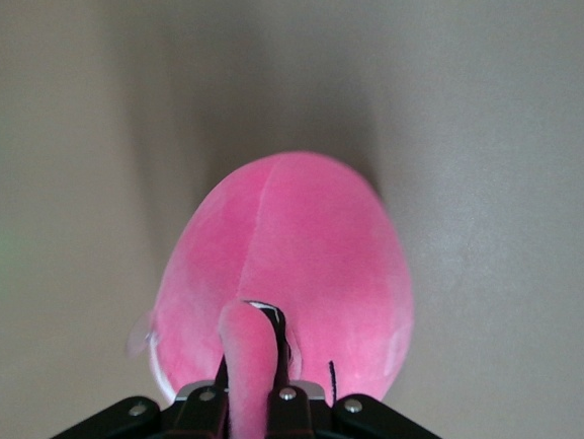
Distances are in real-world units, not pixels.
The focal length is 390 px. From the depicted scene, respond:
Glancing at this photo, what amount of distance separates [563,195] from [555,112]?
0.186 feet

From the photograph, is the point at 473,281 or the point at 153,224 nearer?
the point at 473,281

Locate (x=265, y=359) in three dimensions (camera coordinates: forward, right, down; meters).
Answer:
(0.132, -0.009, 0.047)

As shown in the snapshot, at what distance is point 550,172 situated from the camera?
27.2cm

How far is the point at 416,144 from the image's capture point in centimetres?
29.1

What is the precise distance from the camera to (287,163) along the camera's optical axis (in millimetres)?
246

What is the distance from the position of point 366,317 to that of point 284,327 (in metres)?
0.069

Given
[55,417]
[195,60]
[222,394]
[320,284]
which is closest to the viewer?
[222,394]

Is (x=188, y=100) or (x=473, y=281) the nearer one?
(x=473, y=281)

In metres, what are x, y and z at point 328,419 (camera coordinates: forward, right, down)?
(0.113, 0.010, 0.058)

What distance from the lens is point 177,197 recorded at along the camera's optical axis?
347 millimetres

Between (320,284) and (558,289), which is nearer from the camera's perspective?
(320,284)

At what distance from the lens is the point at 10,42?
0.371 m

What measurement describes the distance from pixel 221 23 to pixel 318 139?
12.4 centimetres

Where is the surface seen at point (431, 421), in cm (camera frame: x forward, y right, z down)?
(31.6, 11.3, 16.3)

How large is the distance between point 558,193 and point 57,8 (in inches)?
17.51

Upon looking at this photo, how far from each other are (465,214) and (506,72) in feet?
0.332

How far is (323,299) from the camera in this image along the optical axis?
19.3 centimetres

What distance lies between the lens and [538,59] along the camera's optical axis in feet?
0.870

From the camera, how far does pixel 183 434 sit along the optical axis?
3.62 inches

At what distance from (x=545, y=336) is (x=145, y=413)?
0.950 ft

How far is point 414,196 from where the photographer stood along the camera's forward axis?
0.973 feet

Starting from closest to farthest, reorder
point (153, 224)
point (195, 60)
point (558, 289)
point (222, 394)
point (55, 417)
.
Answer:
point (222, 394), point (558, 289), point (195, 60), point (153, 224), point (55, 417)
